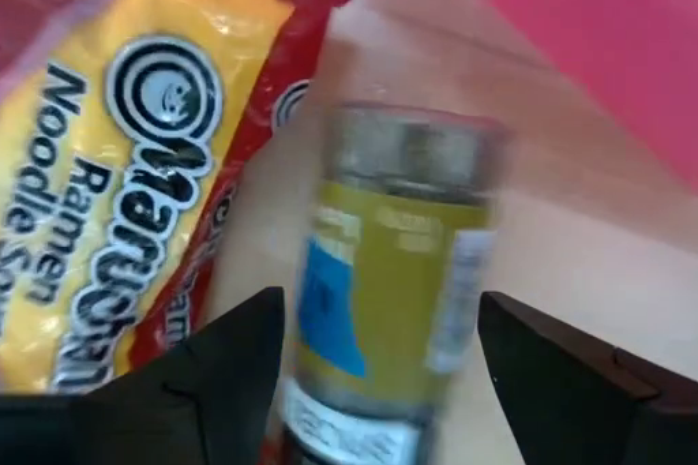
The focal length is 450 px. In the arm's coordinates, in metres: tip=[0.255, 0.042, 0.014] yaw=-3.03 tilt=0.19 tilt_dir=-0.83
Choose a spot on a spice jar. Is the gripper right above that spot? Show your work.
Spice jar: at (393, 280)
Where the gripper would land: (384, 307)
Error right in the picture ≈ 0.002 m
Error up in the picture ≈ 0.010 m
Picture right, in the arm's axes = (cos(yaw), sin(yaw)) = (cos(-3.03), sin(-3.03)) = (-0.994, -0.111)
Picture up, in the arm's axes = (-sin(yaw), cos(yaw)) = (0.111, -0.994)
Move = error right × picture right + error up × picture up = 0.002 × (-0.994, -0.111) + 0.010 × (0.111, -0.994) = (-0.001, -0.010) m
Goal = tip + move = (0.255, 0.042) + (-0.001, -0.010) = (0.254, 0.032) m
Length of the move = √((-0.001)² + (-0.010)²) = 0.010 m
Lined up (within 0.02 m)? 0.010 < 0.02, so yes
